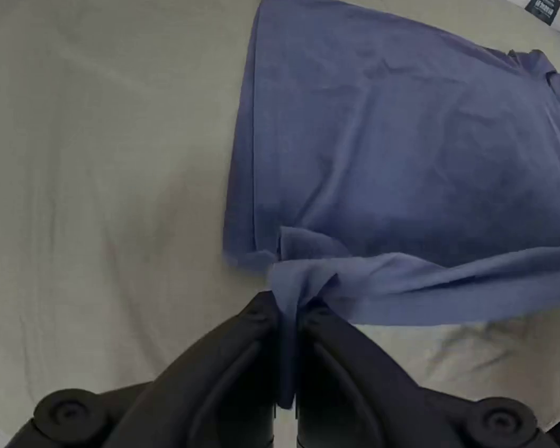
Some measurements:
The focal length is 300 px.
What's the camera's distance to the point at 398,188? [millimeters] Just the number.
240
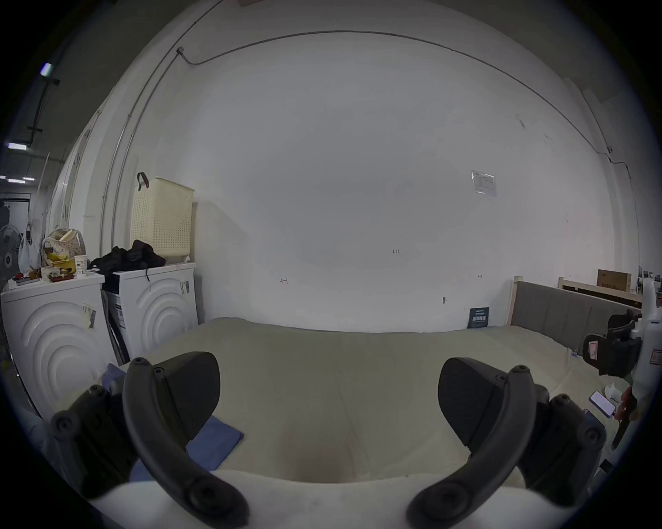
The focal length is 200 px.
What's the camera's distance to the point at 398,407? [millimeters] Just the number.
457
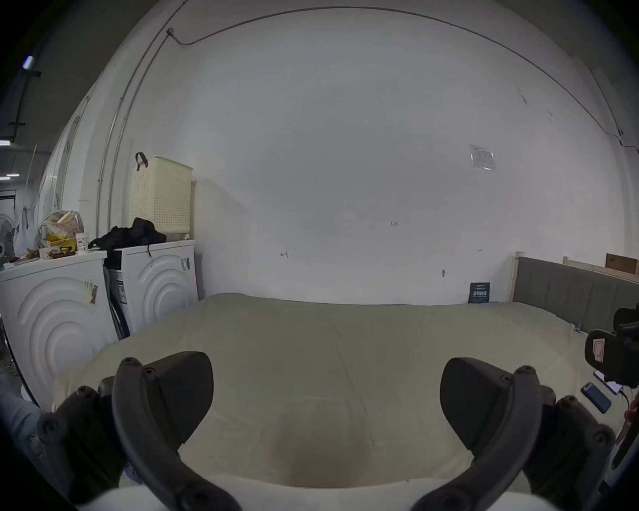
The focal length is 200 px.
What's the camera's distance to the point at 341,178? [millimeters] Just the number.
1146
